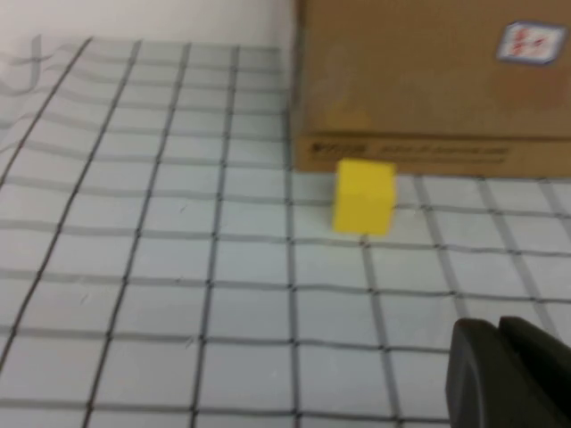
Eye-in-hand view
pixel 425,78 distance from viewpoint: 34.9 centimetres
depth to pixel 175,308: 30.6 centimetres
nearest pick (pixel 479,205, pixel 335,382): pixel 335,382
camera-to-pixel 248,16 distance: 54.4 centimetres
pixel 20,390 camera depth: 26.4 centimetres
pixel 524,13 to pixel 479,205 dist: 13.1 centimetres
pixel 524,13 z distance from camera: 31.8 centimetres
